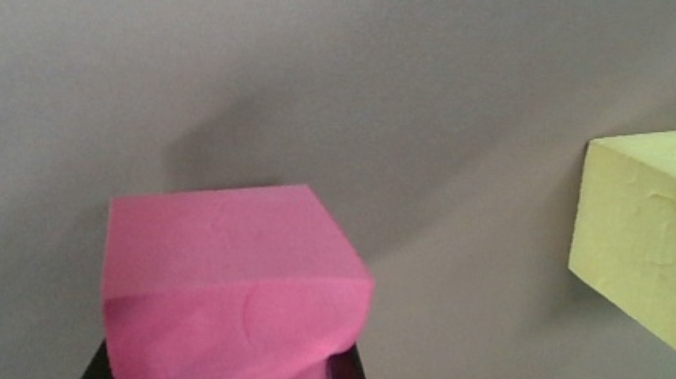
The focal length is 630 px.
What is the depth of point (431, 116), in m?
0.225
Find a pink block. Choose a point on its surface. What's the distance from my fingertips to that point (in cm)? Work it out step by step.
Where the fingertips would meet: pixel (228, 362), depth ≈ 16.4 cm
Pink block: pixel (236, 286), depth ≈ 12.7 cm
Ahead = object depth − fingertip depth = 12.7 − 16.4 = -3.7 cm
Right of the fingertips ≈ 0.4 cm
Down from the fingertips ≈ -2.9 cm
Straight-line distance = √(ahead² + right² + down²) = √((-3.7)² + 0.4² + (-2.9)²) = 4.7 cm
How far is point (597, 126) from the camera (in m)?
0.242
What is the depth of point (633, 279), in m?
0.226
